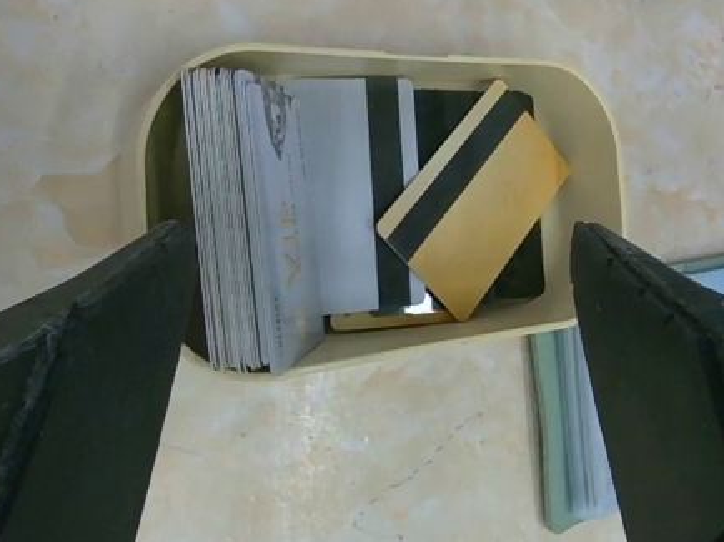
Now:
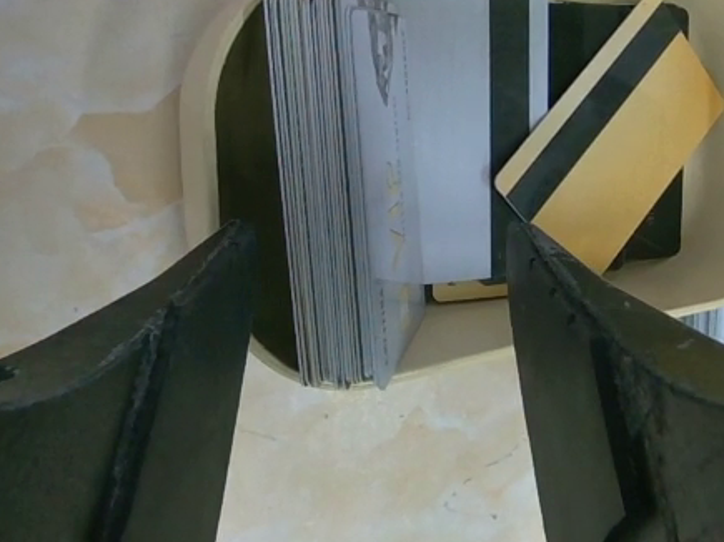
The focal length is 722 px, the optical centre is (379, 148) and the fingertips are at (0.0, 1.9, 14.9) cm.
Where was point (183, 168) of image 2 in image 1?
[122, 217]
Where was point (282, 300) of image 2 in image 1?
[198, 305]
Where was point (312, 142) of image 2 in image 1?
[217, 182]
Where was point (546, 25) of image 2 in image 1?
[413, 106]
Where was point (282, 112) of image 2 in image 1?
[194, 160]
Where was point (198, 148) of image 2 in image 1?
[134, 188]
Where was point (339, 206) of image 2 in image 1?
[240, 227]
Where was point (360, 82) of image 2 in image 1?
[255, 138]
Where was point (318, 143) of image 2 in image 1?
[222, 184]
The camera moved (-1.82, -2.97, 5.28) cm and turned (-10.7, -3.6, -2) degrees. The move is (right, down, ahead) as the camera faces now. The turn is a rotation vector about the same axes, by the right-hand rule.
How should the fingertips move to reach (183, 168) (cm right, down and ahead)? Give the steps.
Same point in image 1: (122, 217)
Lens distortion: small
Without the rotation = (122, 217) rotated by (10.7, 3.6, 2) degrees = (172, 74)
Disparity in y = 74 - 168 = -94 px
Pixels from centre = 74 - 148 = -74 px
Depth = (focal length * move down - pixels from centre * move ahead) / disparity = (722 * (-2.97) - (-74) * 5.28) / (-94) = (-2144.34 - (-390.72)) / (-94) = -1753.62 / (-94) = 18.7 cm
Right of the camera = (x - centre x) * depth / focal length = (183 - 379) * 18.7 / 722 = -5.1 cm
Down from the camera = (y - centre y) * depth / focal length = (168 - 148) * 18.7 / 722 = 0.5 cm
From the fingertips = (right, down, depth) - fingertips = (-5.1, 0.5, 18.7) - (0.0, 1.9, 14.9) = (-5.1, -1.4, 3.8) cm
Would the fingertips close on that exact spot? no
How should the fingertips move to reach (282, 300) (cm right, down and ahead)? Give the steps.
Same point in image 1: (198, 305)
Lens distortion: small
Without the rotation = (198, 305) rotated by (10.7, 3.6, 2) degrees = (246, 161)
Disparity in y = 161 - 300 = -139 px
Pixels from centre = 161 - 148 = 13 px
Depth = (focal length * move down - pixels from centre * move ahead) / disparity = (722 * (-2.97) - 13 * 5.28) / (-139) = (-2144.34 - 68.64) / (-139) = -2212.98 / (-139) = 15.9 cm
Right of the camera = (x - centre x) * depth / focal length = (282 - 379) * 15.9 / 722 = -2.1 cm
Down from the camera = (y - centre y) * depth / focal length = (300 - 148) * 15.9 / 722 = 3.3 cm
From the fingertips = (right, down, depth) - fingertips = (-2.1, 3.3, 15.9) - (0.0, 1.9, 14.9) = (-2.1, 1.4, 1.0) cm
Would the fingertips close on that exact spot? maybe
